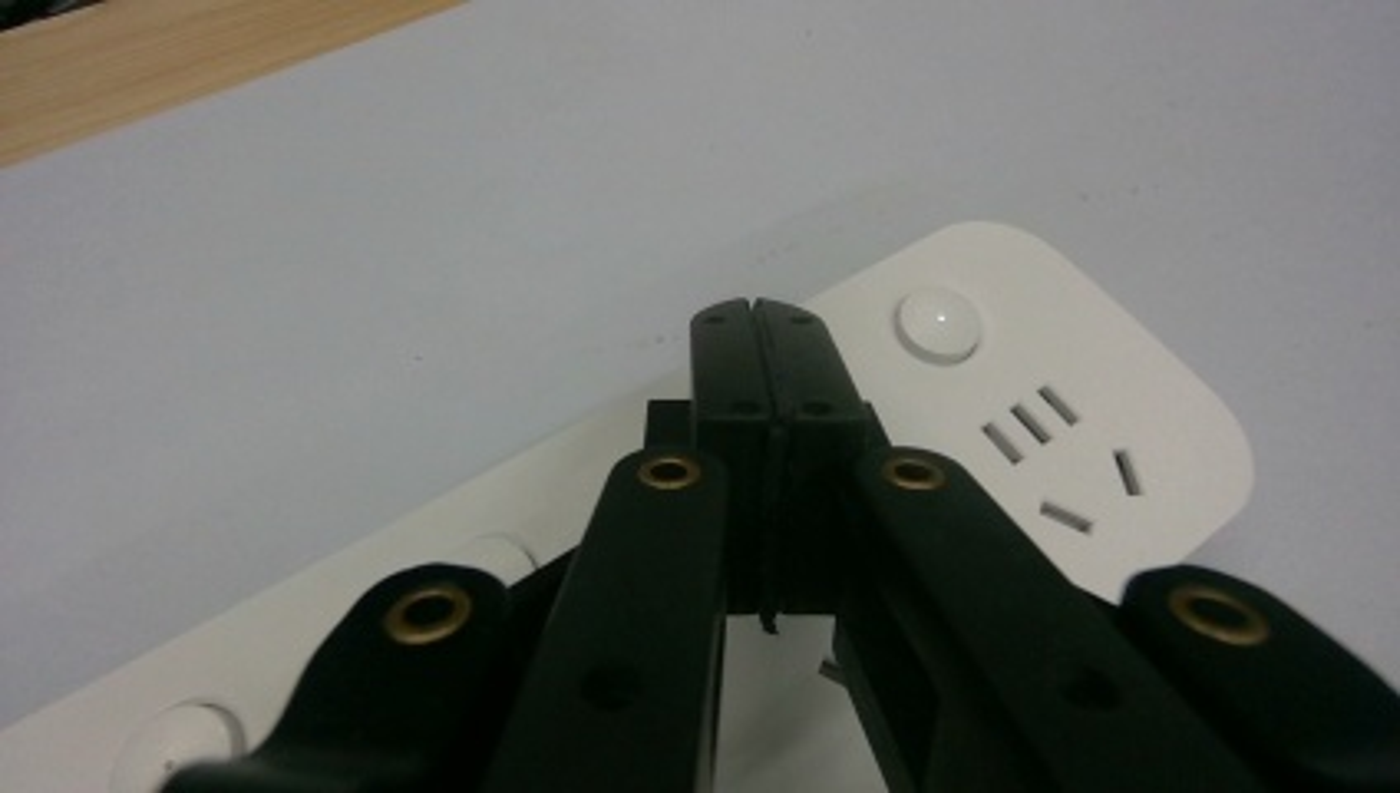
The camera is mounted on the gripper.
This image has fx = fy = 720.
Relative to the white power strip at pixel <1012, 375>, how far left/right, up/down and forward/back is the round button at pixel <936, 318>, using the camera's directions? left 1.2 cm / up 1.0 cm / forward 0.4 cm
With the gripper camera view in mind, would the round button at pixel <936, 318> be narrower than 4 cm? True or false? true
